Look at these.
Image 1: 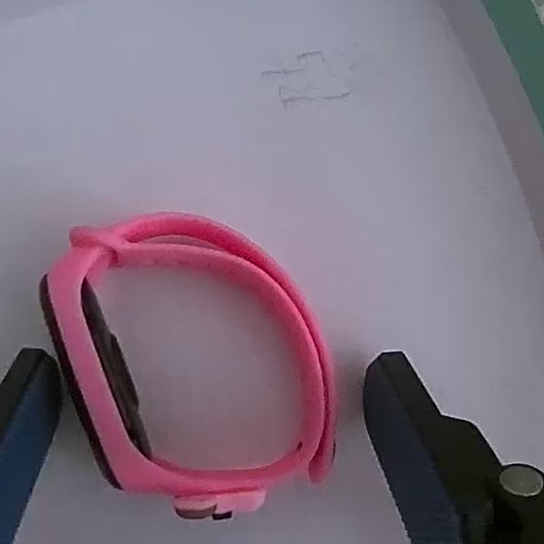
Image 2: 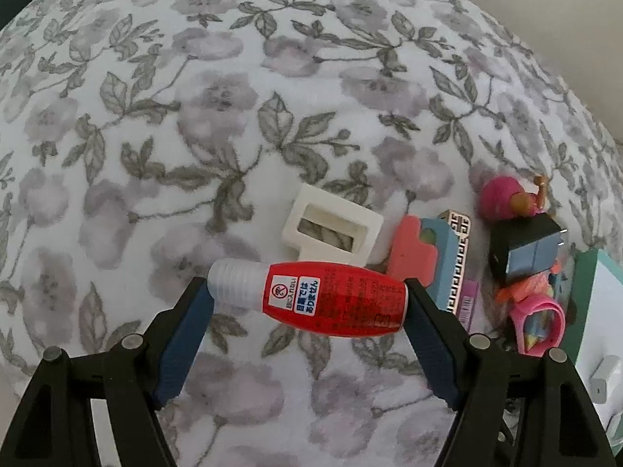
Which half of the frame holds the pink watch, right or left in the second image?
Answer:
right
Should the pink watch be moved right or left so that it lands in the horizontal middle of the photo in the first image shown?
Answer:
right
